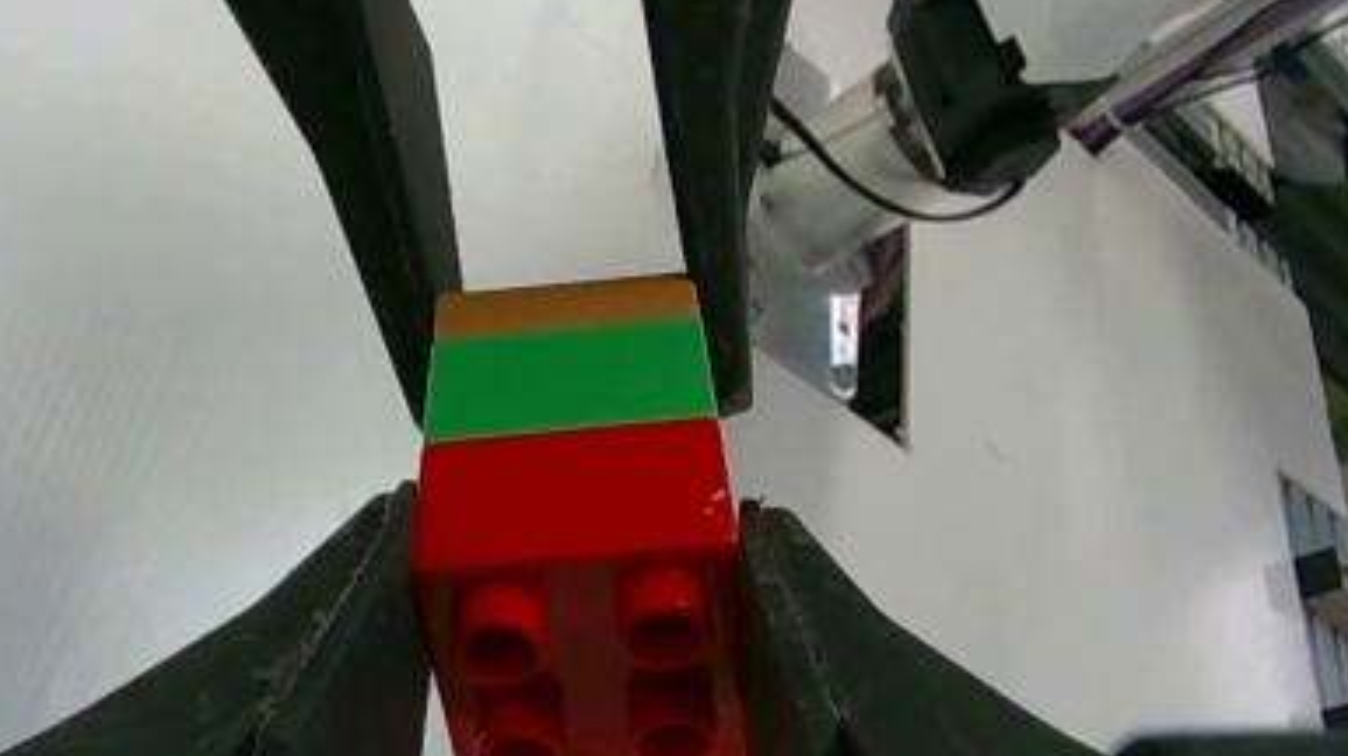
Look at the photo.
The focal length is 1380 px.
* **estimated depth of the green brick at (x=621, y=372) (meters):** 0.15
